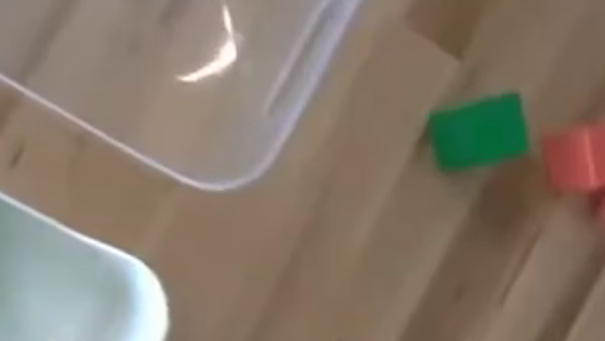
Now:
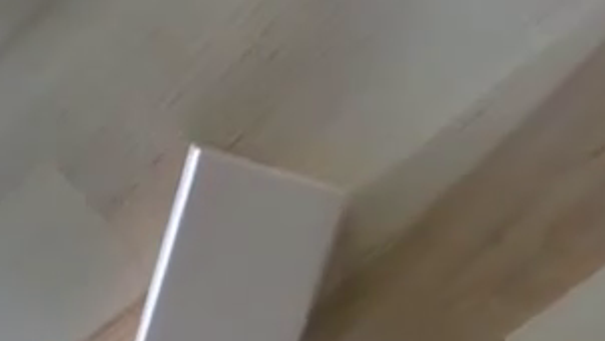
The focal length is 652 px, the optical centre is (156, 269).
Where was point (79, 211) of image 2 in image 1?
out of view
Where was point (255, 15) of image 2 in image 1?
out of view
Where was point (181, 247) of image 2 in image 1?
out of view
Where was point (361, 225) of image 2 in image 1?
out of view
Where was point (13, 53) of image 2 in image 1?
out of view
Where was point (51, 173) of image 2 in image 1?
out of view
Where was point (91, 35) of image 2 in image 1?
out of view
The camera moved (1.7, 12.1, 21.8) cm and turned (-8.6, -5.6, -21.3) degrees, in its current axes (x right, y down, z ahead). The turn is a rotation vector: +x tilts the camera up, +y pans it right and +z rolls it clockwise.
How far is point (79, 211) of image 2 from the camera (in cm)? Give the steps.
In image 1: out of view, so can't triangulate
Estimated depth ≈ 12.8 cm
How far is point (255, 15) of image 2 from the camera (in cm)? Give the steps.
In image 1: out of view, so can't triangulate
Estimated depth ≈ 11.9 cm
